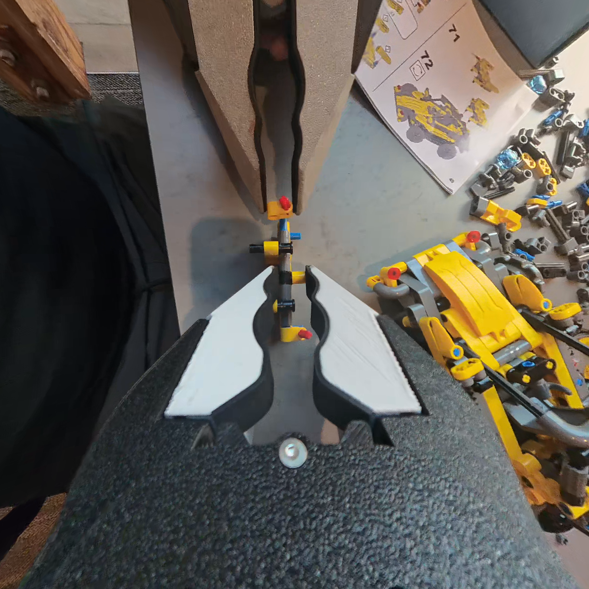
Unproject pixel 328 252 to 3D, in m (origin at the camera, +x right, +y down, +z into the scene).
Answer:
(0.025, -0.031, 0.181)

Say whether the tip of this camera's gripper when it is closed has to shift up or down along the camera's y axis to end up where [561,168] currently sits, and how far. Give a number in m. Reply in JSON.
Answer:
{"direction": "up", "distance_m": 0.097}

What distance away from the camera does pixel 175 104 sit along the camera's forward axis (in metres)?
0.169

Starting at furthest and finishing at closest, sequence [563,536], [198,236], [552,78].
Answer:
[552,78], [563,536], [198,236]

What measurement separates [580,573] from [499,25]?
1.507 ft

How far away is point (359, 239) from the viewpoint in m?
0.185

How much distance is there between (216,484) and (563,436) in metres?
0.137

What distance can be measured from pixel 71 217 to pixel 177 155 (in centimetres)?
10.2

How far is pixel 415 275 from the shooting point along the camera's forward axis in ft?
0.515

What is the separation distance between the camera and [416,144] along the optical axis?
0.196 metres

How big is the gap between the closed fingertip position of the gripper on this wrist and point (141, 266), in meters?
0.170

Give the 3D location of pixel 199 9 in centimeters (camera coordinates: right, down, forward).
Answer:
(-3.6, -10.8, 9.4)

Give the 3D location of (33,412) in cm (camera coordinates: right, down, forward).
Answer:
(-16.4, 7.4, 15.5)

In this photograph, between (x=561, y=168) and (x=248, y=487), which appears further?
(x=561, y=168)

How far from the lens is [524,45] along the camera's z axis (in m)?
0.213

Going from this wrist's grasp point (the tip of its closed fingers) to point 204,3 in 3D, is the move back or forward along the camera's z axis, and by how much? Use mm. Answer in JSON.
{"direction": "back", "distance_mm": 60}

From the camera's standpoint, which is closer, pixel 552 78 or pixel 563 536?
pixel 563 536

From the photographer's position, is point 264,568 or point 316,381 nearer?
point 264,568

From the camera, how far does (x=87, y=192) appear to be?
220 millimetres

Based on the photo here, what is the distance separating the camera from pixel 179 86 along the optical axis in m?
0.170

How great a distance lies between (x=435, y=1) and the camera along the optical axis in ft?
0.630

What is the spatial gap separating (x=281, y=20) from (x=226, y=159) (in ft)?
0.254

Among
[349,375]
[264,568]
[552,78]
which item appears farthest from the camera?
[552,78]

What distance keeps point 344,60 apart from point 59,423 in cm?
27.6

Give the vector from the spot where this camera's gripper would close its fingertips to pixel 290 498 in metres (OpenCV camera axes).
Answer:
(0.000, 0.051, -0.108)

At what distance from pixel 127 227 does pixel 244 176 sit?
172 mm

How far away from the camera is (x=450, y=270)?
150 millimetres
